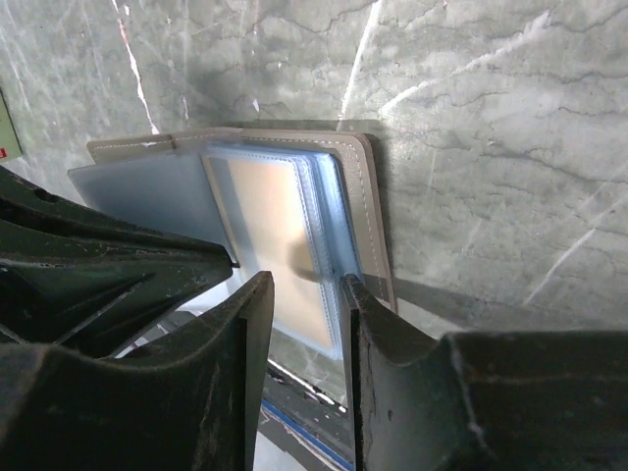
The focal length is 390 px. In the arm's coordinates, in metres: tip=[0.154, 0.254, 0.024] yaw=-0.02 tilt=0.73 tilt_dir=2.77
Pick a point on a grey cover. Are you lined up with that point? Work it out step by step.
Grey cover: pixel (378, 216)
Spot straight below the gripper: (317, 272)
Offset right in the image ≈ 0.018 m
Offset up in the image ≈ 0.031 m
Image right, in the arm's axes = (cos(yaw), sin(yaw)) = (cos(-0.02), sin(-0.02)) = (1.000, -0.020)
Image up, in the arm's axes = (-sin(yaw), cos(yaw)) = (0.020, 1.000)
Move = offset right × image right + offset up × image up = 0.018 × (1.000, -0.020) + 0.031 × (0.020, 1.000) = (0.019, 0.031) m
New position = tip + move = (0.154, 0.254) + (0.019, 0.031) = (0.173, 0.285) m
Length of the move = √(0.019² + 0.031²) = 0.036 m
Lined up (within 0.02 m)? 0.036 ≥ 0.02, so no
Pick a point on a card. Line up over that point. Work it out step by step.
Card: pixel (270, 221)
Spot straight below the gripper: (317, 272)
Offset right in the image ≈ -0.025 m
Offset up in the image ≈ 0.014 m
Image right, in the arm's axes = (cos(yaw), sin(yaw)) = (cos(-0.02), sin(-0.02)) = (1.000, -0.020)
Image up, in the arm's axes = (-sin(yaw), cos(yaw)) = (0.020, 1.000)
Move = offset right × image right + offset up × image up = -0.025 × (1.000, -0.020) + 0.014 × (0.020, 1.000) = (-0.025, 0.015) m
New position = tip + move = (0.154, 0.254) + (-0.025, 0.015) = (0.129, 0.269) m
Length of the move = √((-0.025)² + 0.015²) = 0.029 m
Lined up already (within 0.02 m)? 0.029 ≥ 0.02, so no
